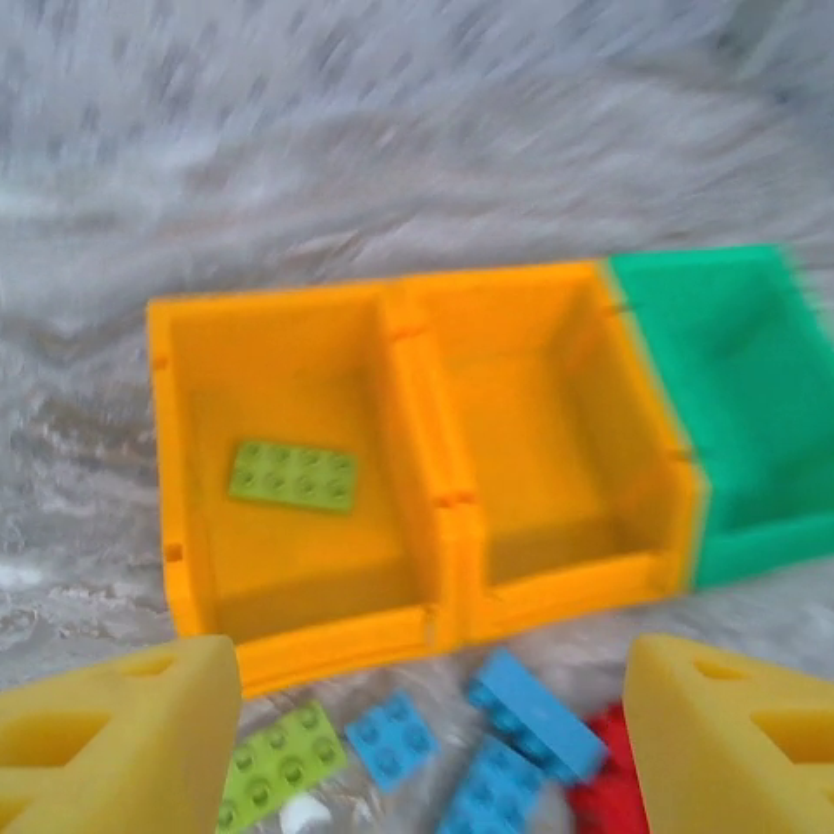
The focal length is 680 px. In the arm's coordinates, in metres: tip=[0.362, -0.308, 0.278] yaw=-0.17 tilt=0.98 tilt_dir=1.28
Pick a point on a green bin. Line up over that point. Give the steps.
Green bin: at (761, 548)
Spot straight below the gripper: (335, 770)
Offset right in the image ≈ 0.213 m
Offset up in the image ≈ 0.103 m
Image right, in the arm's axes = (cos(yaw), sin(yaw)) = (cos(-0.17), sin(-0.17)) = (0.986, -0.169)
Image up, in the arm's axes = (-sin(yaw), cos(yaw)) = (0.169, 0.986)
Move = offset right × image right + offset up × image up = 0.213 × (0.986, -0.169) + 0.103 × (0.169, 0.986) = (0.227, 0.066) m
Goal = tip + move = (0.362, -0.308) + (0.227, 0.066) = (0.589, -0.242) m
Length of the move = √(0.227² + 0.066²) = 0.236 m
Lined up already (within 0.02 m)? 0.236 ≥ 0.02, so no
